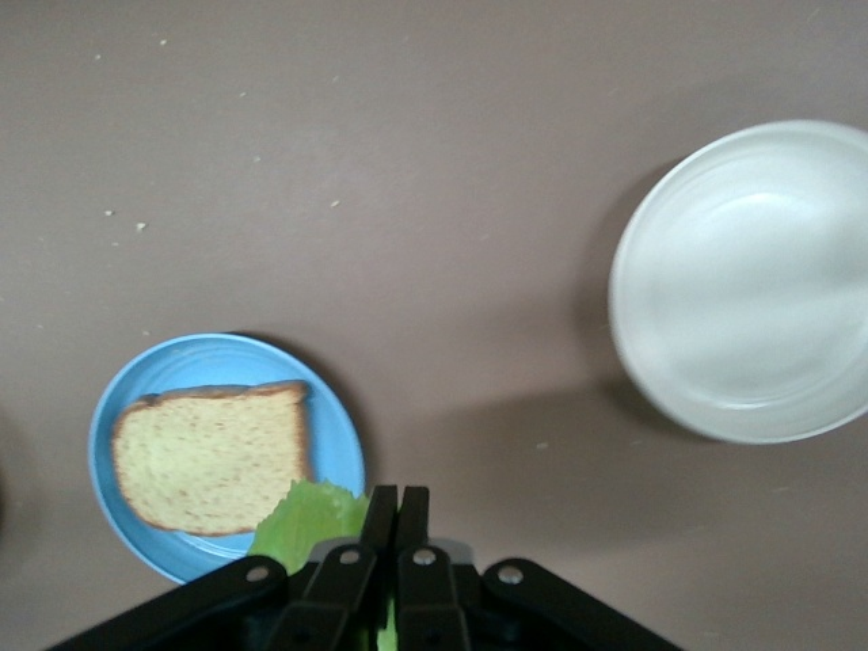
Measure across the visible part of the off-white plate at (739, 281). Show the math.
Real size: about 19.7 cm
Opposite edges: (738, 132), (738, 441)
Apparent size = 441 - 132 = 309 px
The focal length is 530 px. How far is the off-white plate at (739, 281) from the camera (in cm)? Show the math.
Distance = focal length * real size / apparent size = 530 * 19.7 / 309 = 33.8 cm
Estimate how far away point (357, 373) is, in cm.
38.4
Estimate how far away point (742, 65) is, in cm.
32.9
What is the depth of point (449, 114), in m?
0.349
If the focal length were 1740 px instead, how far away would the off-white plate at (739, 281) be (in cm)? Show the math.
Distance = focal length * real size / apparent size = 1740 * 19.7 / 309 = 110.9 cm
